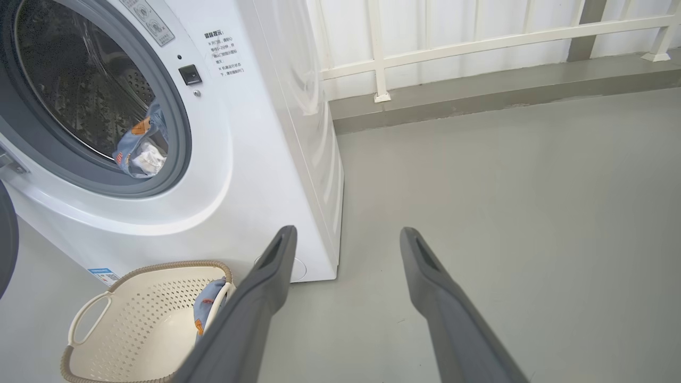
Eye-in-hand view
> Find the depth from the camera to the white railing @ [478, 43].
I'd estimate 92.7 cm.
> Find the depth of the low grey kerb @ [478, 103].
I'd estimate 95.4 cm.
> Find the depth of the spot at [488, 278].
I'd estimate 48.1 cm.
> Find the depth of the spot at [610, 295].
I'd estimate 40.5 cm.
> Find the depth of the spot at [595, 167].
I'd estimate 63.4 cm.
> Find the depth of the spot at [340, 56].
I'd estimate 100.4 cm.
